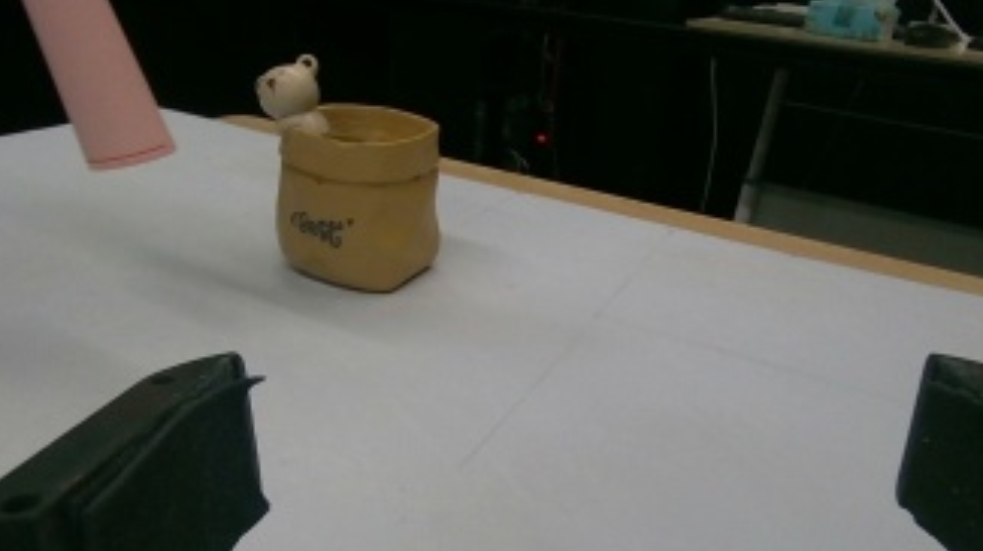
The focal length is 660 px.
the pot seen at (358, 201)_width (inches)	3.0
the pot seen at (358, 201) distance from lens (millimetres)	307
